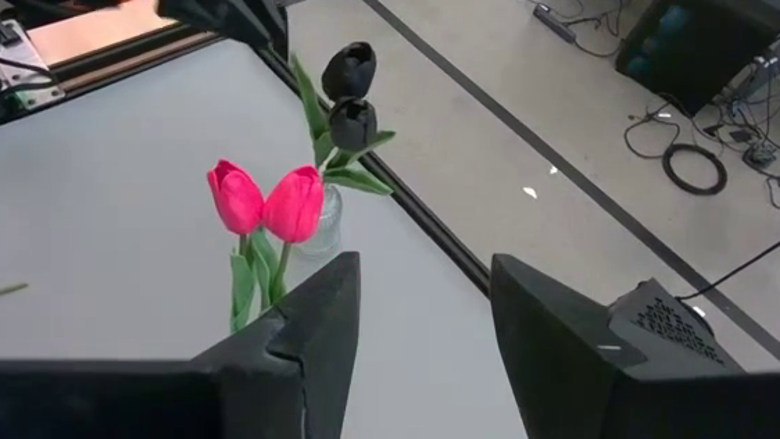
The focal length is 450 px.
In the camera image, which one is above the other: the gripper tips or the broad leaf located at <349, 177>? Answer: In the camera image, the broad leaf located at <349, 177> is above the gripper tips.
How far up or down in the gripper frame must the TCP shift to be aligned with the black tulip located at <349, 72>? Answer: Moving 1.0 inches up aligns it.
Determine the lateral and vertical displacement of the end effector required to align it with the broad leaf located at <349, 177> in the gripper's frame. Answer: The gripper should go 1.7 inches left and 2.6 inches down.
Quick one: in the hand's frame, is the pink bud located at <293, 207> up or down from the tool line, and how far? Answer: The gripper's vertical error to the pink bud located at <293, 207>, expressed in its own frame, is 1.7 inches down.
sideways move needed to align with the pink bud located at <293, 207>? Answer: About 2.5 inches left.
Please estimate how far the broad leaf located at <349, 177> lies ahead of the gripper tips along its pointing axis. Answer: About 10.2 inches.
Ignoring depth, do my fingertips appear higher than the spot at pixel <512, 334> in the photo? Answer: Yes.
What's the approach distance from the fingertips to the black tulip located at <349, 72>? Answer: Approximately 8.2 inches.
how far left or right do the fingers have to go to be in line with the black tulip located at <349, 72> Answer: Best guess: 1.4 inches left.
